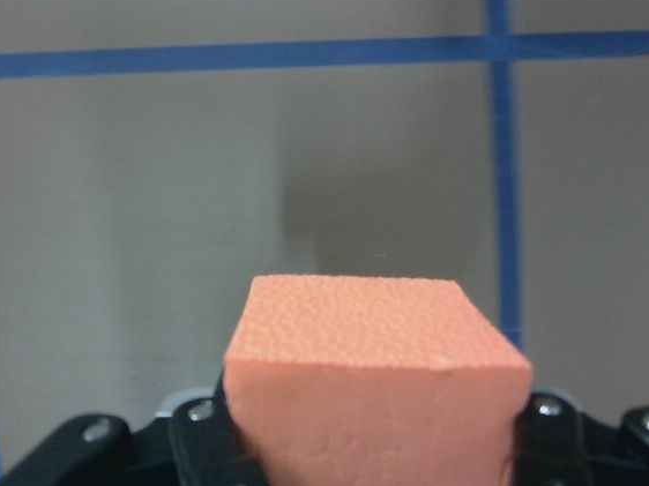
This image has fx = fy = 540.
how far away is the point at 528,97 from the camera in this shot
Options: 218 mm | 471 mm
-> 218 mm
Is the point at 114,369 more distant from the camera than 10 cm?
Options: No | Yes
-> Yes
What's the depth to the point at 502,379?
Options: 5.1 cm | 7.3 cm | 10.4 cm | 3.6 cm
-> 10.4 cm
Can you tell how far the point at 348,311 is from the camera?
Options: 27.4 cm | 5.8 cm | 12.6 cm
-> 12.6 cm
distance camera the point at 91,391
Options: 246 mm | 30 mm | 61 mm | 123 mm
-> 246 mm
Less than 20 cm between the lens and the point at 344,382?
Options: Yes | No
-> Yes
